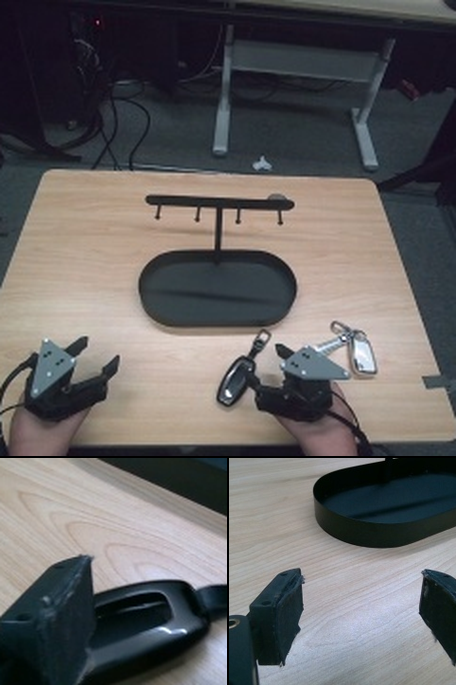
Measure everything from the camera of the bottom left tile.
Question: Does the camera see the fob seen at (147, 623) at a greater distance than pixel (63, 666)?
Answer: Yep

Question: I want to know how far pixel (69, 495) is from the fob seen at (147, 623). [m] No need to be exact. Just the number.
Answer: 0.11

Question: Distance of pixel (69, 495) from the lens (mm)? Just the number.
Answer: 218

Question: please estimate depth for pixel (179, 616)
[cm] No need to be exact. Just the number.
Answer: 13

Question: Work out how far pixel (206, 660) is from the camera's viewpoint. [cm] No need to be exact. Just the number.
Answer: 14

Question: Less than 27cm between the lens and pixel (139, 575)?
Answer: Yep

